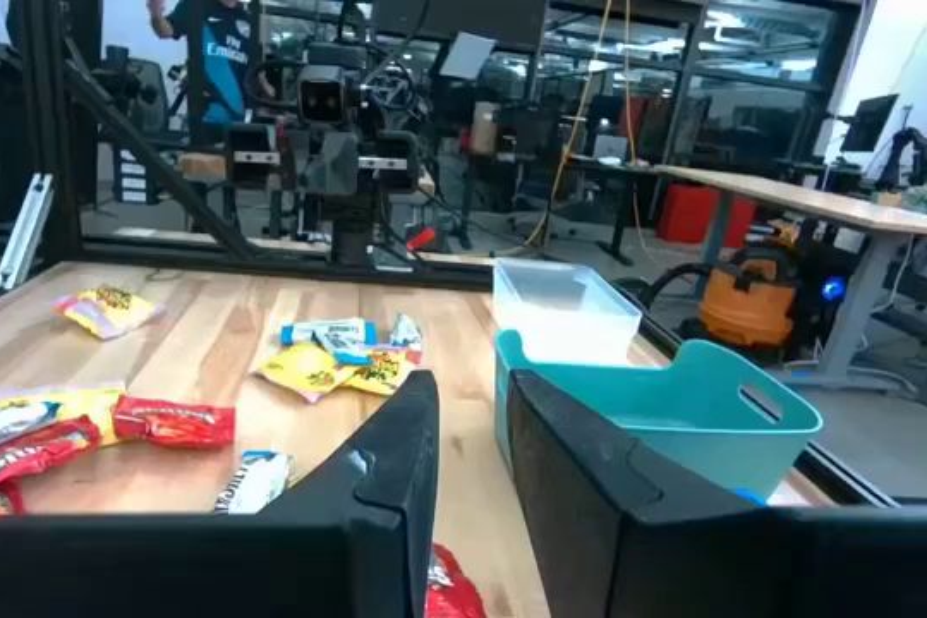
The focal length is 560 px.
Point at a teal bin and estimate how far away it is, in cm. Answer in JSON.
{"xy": [706, 409], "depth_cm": 46.1}
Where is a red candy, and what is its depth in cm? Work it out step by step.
Pixel: (169, 423)
Endpoints: (114, 418), (234, 430)
Span in pixels = √((234 - 114)² + (430 - 418)²) = 121 px
Real span ≈ 7.8 cm
Distance from the camera = focal length · real span / span in pixels = 560 · 7.8 / 121 = 36.1 cm
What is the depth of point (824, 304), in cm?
283.4
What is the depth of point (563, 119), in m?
4.124
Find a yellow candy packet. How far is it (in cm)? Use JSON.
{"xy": [302, 369], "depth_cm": 47.1}
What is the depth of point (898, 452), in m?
2.157
